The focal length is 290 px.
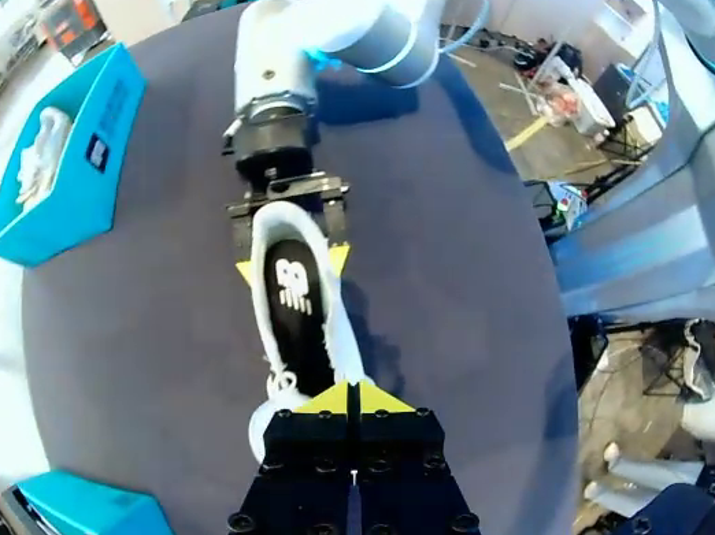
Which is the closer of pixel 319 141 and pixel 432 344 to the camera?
pixel 432 344

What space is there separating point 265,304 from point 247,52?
0.286 metres

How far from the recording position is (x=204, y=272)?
0.324 meters

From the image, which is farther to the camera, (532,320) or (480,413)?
(532,320)

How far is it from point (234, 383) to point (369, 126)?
1.282 feet

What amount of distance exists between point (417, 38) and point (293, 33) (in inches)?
5.60

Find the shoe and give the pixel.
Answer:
[296, 307]

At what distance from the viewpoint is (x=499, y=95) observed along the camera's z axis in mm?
1472

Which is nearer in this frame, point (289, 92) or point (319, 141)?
point (289, 92)

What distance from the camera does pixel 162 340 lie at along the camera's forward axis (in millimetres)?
298

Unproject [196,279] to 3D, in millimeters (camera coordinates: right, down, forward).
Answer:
(-200, 15, 321)

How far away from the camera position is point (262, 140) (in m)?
0.227

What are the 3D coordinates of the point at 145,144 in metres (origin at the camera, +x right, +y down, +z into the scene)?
(-0.364, -0.214, 0.368)

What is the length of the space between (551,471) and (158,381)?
1.873ft

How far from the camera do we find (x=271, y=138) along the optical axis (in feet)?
0.747

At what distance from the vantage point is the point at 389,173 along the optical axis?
1.229 ft

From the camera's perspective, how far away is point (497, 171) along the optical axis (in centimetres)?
39.1

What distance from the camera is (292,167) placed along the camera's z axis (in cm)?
25.5
